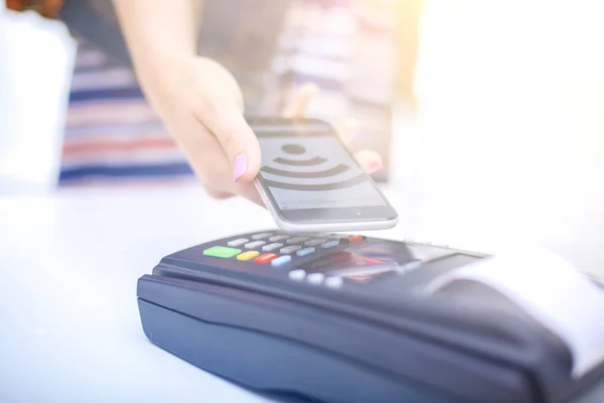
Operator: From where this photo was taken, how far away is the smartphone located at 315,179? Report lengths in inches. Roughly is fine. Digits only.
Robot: 19
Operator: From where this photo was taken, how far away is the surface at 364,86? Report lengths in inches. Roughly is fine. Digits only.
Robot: 25
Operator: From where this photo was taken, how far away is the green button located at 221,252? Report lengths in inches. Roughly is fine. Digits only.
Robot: 17
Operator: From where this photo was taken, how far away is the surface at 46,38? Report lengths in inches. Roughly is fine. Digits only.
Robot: 21
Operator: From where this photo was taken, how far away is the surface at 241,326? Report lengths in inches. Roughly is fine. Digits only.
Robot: 15
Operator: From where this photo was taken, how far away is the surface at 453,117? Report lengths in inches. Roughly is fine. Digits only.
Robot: 22
